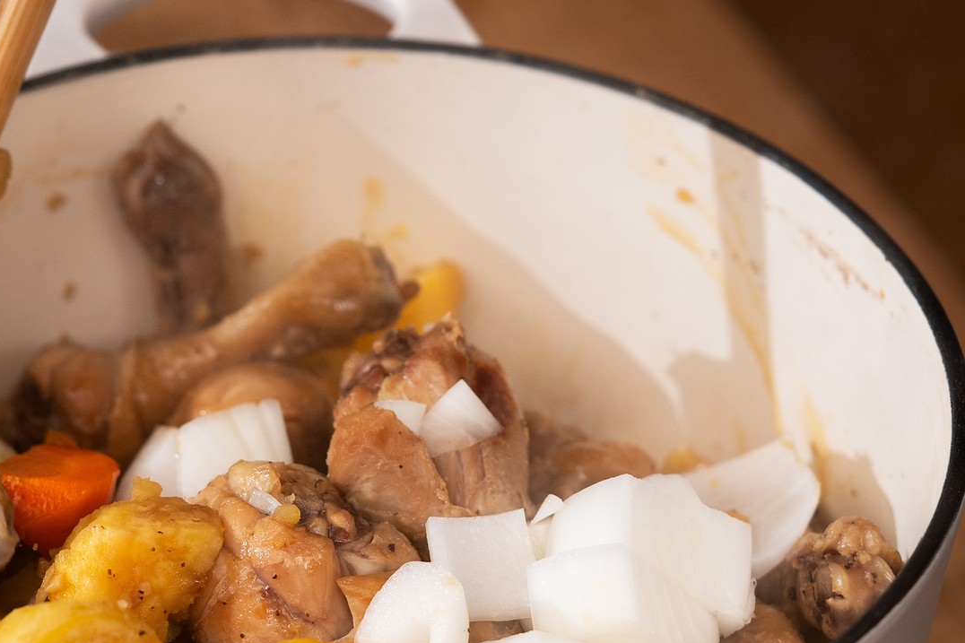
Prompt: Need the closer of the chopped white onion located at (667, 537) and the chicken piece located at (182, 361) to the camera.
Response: chopped white onion

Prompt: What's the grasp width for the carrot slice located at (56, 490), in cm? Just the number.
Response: 2.4

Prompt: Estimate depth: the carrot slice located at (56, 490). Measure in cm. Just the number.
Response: 42.6

